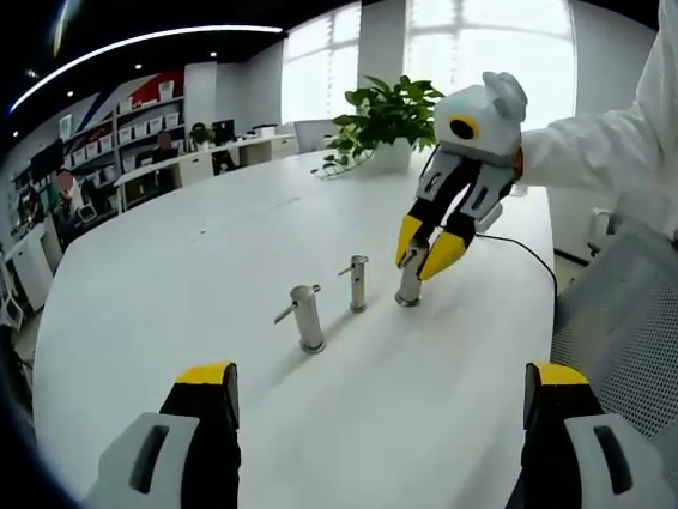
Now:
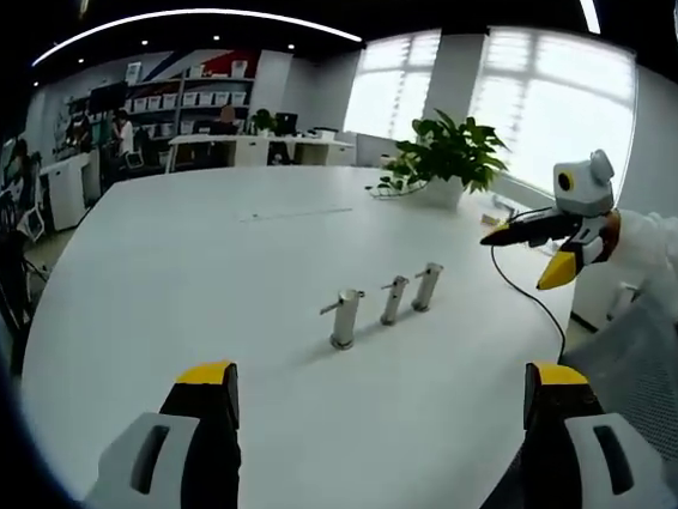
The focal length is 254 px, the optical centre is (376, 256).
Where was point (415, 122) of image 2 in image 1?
[347, 94]
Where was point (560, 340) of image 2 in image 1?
[551, 282]
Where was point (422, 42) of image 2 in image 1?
[343, 17]
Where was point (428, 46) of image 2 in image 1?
[350, 20]
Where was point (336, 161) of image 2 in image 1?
[280, 154]
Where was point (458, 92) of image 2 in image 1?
[388, 58]
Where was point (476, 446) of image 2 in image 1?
[489, 422]
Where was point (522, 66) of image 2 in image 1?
[450, 19]
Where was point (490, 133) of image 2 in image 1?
[427, 87]
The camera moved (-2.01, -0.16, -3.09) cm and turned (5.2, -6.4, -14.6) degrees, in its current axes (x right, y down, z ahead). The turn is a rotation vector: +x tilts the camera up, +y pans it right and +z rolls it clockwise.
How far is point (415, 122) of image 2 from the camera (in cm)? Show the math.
Same point in image 1: (347, 94)
Lens distortion: too large to triangulate
Depth ≈ 85.3 cm
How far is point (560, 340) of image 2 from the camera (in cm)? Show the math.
Same point in image 1: (551, 282)
Lens distortion: too large to triangulate
Depth ≈ 32.0 cm
